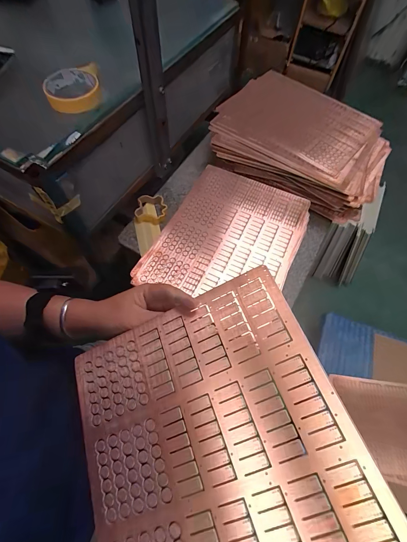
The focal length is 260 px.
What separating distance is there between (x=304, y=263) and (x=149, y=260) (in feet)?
1.11

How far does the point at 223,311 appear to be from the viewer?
0.27m

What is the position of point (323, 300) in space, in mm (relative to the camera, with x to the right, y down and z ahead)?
(460, 112, 1005)

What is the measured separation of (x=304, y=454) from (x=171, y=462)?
0.11m

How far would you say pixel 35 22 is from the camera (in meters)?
0.66

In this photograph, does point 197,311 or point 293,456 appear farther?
point 197,311

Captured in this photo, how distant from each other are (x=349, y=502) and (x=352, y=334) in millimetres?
803

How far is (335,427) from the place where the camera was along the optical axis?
20.1 cm

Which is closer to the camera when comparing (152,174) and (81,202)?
(81,202)

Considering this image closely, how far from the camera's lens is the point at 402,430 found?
0.81m

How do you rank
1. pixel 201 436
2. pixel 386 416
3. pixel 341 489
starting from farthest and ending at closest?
pixel 386 416, pixel 201 436, pixel 341 489

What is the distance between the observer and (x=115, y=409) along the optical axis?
0.27 m

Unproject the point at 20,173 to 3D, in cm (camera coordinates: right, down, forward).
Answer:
(-26.6, -14.1, 38.2)

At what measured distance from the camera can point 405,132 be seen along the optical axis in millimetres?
1360

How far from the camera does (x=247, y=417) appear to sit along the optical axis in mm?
224

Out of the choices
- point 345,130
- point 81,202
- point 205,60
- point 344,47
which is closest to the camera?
point 81,202

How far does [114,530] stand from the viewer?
0.744 feet

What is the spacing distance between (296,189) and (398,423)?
2.621ft

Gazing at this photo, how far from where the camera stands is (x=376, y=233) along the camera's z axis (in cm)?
126.8

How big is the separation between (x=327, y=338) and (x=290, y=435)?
761 mm

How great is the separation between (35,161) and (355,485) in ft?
1.66

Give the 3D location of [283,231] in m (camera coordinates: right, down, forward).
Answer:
(0.160, -0.079, 0.526)
